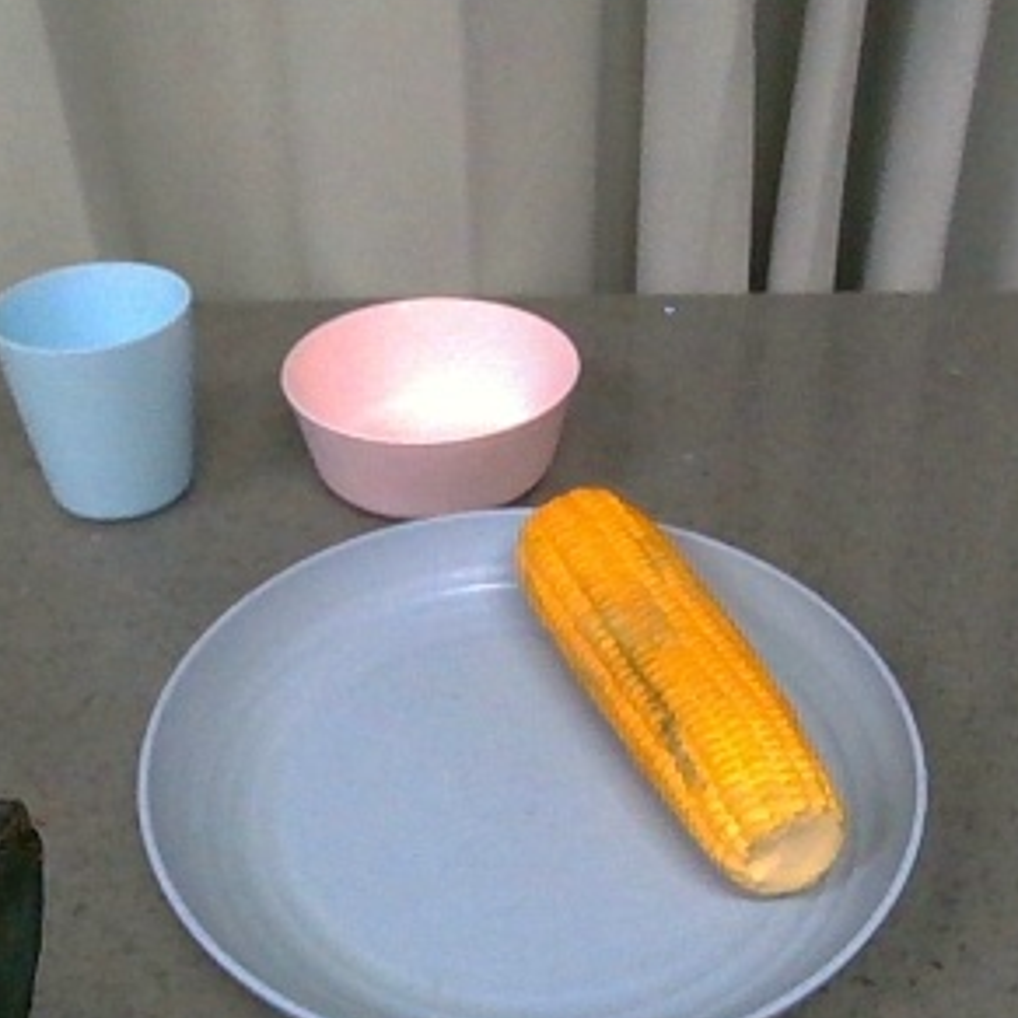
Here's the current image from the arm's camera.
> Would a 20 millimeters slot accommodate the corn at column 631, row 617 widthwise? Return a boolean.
False
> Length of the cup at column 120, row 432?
The span of the cup at column 120, row 432 along its longest direction is 101 millimeters.
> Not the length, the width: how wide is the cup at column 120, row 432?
To fit around the cup at column 120, row 432, the fingers should spread 65 millimeters.
